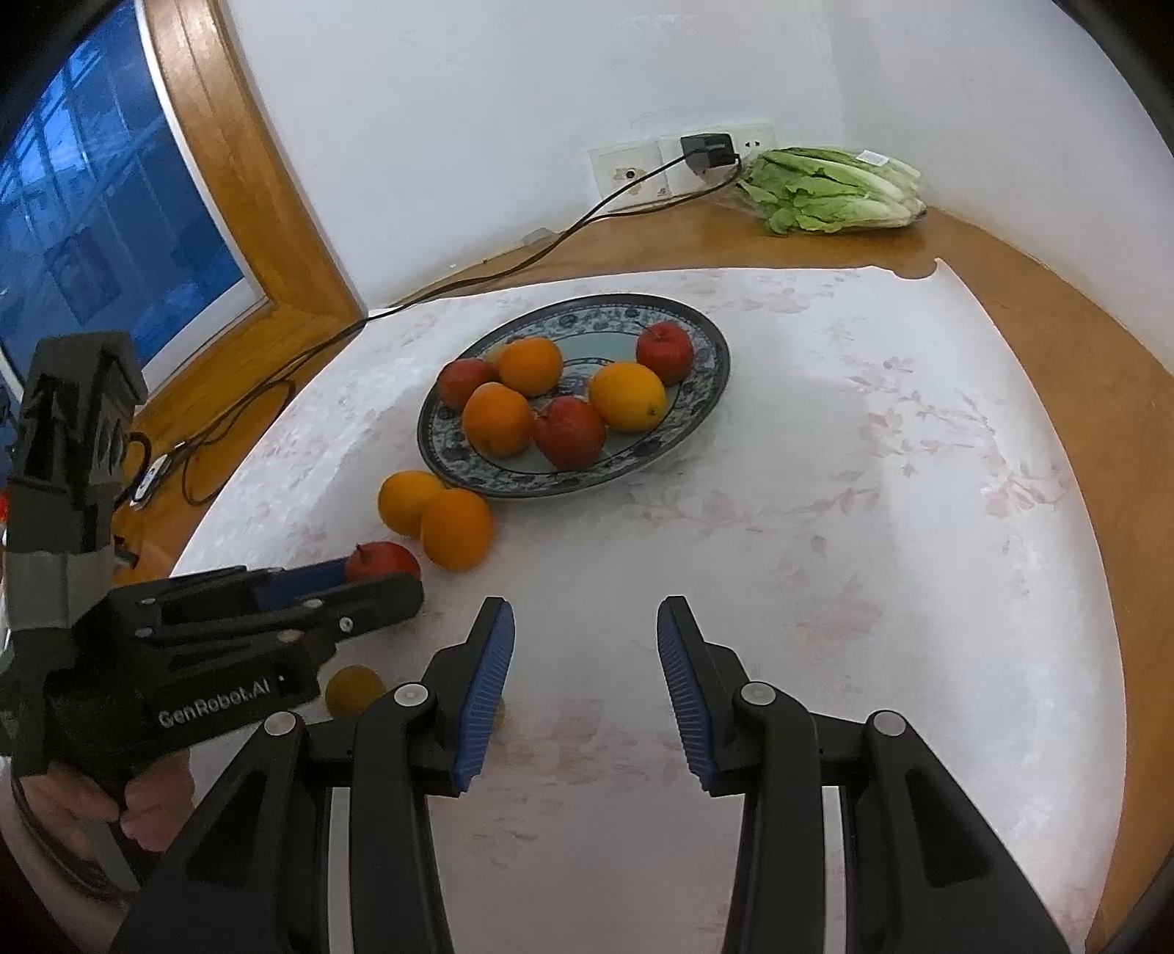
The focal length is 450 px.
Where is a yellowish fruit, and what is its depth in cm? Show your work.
Location: (625, 392)
Edges: (602, 417), (656, 375)
Apparent size = √((656 - 602)² + (417 - 375)²) = 68 px
Physical size ≈ 3.1 cm
Depth = focal length × physical size / apparent size = 450 × 3.1 / 68 = 20.5 cm
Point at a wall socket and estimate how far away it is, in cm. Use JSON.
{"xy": [752, 137], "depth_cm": 44.0}
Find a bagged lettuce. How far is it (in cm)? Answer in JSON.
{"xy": [813, 190], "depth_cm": 33.0}
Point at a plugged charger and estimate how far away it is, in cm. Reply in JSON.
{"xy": [711, 150], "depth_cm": 39.2}
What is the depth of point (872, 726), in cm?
6.3
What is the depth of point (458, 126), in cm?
37.0
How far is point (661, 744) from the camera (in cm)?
12.8
